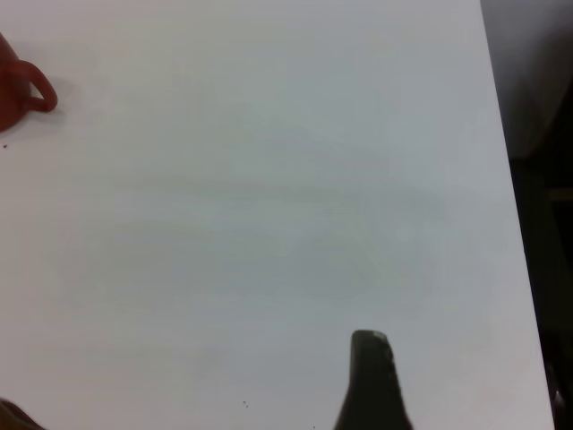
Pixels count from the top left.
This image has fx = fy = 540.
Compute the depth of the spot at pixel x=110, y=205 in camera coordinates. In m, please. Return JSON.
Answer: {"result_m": 0.538}
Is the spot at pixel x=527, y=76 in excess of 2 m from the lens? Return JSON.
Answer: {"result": false}
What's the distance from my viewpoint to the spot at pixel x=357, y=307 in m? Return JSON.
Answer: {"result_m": 0.496}
